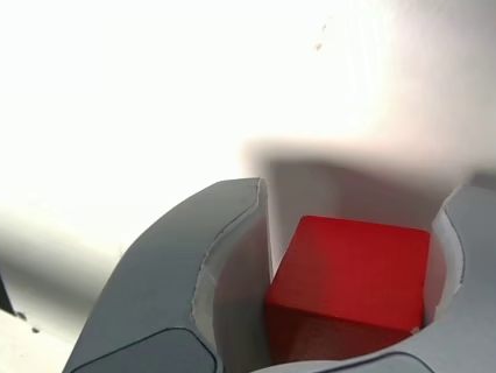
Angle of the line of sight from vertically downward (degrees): 41 deg
